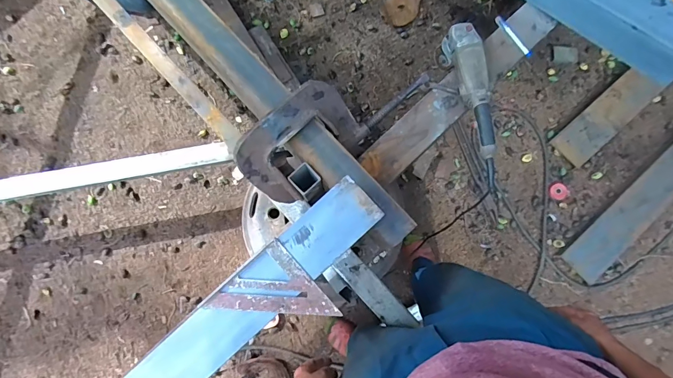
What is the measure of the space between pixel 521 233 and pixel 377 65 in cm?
80.5

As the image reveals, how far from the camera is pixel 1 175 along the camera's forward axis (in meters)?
1.431

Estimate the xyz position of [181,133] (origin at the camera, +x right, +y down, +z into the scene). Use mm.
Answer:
(-577, -205, 1464)

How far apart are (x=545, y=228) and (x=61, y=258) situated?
171.0 centimetres

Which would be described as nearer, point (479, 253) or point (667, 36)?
point (667, 36)

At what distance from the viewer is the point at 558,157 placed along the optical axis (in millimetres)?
1421

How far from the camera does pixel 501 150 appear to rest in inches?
56.56

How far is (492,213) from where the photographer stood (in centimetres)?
138.9

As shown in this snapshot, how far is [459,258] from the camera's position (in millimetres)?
1387

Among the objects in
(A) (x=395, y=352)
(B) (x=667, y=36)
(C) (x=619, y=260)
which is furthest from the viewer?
(C) (x=619, y=260)

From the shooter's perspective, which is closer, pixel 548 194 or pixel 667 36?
pixel 667 36

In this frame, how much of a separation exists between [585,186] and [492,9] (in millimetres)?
753

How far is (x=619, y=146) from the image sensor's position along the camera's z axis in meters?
1.446

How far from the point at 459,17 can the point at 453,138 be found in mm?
419

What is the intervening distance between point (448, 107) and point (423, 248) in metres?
0.536

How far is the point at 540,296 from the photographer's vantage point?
1.358 metres

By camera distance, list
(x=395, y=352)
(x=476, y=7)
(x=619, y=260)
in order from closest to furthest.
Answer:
(x=395, y=352) < (x=619, y=260) < (x=476, y=7)

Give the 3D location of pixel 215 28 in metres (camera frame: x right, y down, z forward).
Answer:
(-0.258, -0.342, 0.840)

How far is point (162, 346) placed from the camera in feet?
2.269

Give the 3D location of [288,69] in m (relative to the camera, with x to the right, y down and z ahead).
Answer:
(-0.176, -0.440, 1.447)

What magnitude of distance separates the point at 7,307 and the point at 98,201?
468mm

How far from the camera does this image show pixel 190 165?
45.95 inches
